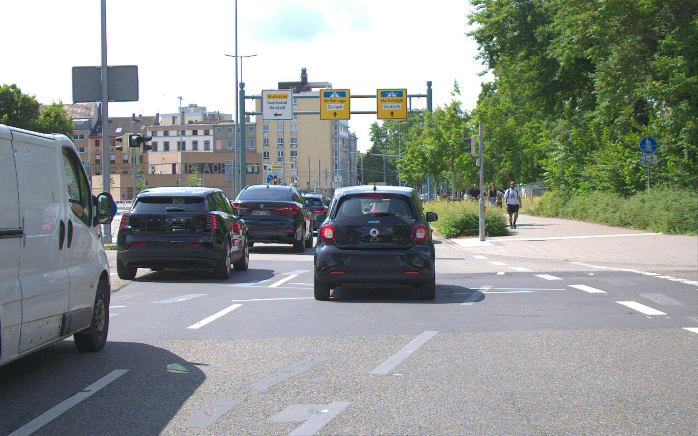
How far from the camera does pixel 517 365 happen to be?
10.7 meters

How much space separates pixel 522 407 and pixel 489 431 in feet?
2.96

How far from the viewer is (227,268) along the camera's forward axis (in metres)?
20.0

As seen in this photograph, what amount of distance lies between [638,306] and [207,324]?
553 cm

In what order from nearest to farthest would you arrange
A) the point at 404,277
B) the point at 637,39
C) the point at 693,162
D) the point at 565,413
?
the point at 565,413 → the point at 404,277 → the point at 693,162 → the point at 637,39

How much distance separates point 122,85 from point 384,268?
18.7 meters

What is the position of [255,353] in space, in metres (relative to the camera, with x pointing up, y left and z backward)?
(-1.25, 0.83, -11.22)

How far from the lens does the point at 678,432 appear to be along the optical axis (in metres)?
7.83

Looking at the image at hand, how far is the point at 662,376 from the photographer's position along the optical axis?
33.0 feet

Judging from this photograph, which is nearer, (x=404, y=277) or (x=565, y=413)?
(x=565, y=413)

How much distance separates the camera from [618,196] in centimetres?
4756

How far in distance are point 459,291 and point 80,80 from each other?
58.4 feet

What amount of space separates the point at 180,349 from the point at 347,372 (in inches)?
81.9

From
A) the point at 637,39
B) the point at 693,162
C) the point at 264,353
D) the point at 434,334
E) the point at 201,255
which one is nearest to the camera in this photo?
the point at 264,353

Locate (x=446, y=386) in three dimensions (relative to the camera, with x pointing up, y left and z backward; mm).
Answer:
(-1314, -763, -9506)

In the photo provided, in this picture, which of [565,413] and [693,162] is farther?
[693,162]

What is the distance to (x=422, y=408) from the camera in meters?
8.58

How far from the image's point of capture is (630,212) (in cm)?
4381

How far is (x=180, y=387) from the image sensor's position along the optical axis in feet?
30.8

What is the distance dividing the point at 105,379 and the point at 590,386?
3776 millimetres

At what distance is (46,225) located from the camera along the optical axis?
9.11m

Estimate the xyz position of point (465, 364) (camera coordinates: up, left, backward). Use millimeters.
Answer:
(-1286, -1022, -10674)

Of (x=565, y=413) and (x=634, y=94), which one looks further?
(x=634, y=94)
